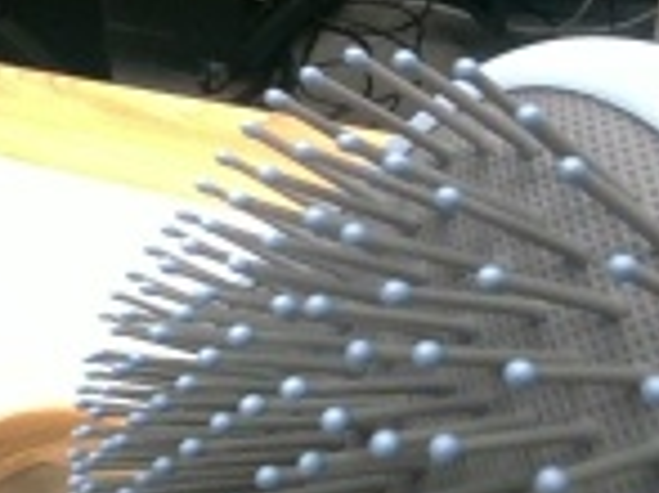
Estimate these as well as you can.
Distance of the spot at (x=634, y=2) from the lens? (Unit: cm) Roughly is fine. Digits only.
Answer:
179
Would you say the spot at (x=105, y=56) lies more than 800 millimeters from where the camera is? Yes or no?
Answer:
Yes
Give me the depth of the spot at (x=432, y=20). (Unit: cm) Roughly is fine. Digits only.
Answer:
180
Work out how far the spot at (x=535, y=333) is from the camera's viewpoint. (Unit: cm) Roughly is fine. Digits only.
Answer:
8
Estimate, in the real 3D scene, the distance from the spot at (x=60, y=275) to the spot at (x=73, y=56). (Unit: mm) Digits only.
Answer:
1227
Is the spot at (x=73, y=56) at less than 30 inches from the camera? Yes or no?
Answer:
No
